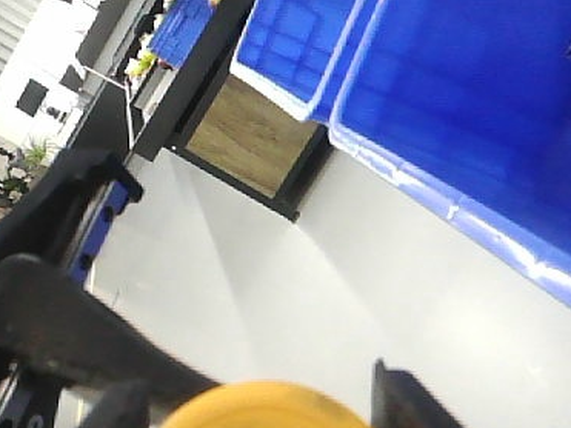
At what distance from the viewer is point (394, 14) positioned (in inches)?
20.37

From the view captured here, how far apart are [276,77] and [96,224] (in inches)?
32.13

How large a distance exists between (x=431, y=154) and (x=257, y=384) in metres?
0.462

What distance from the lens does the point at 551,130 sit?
0.563m

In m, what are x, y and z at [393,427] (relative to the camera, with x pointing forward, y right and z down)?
(0.100, 0.014, 0.028)

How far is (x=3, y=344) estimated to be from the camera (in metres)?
0.173

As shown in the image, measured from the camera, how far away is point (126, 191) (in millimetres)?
224

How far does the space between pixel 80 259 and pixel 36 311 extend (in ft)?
0.105

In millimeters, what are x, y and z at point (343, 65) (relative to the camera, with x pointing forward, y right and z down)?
(585, 45, -114)

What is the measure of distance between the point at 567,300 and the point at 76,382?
17.4cm

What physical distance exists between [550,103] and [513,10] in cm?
7.4

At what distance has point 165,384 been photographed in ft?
0.534

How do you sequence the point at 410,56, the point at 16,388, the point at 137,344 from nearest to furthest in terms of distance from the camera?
1. the point at 137,344
2. the point at 16,388
3. the point at 410,56

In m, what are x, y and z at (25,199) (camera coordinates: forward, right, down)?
(0.202, -0.071, -0.004)

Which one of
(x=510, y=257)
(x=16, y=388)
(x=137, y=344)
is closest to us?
(x=137, y=344)

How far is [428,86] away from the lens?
0.535m

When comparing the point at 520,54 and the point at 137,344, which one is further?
the point at 520,54

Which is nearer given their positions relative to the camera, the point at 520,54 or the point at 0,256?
the point at 0,256

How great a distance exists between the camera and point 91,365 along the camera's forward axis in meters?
0.166

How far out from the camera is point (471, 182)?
0.553 meters

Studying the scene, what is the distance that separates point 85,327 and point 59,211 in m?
0.048

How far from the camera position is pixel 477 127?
21.70 inches
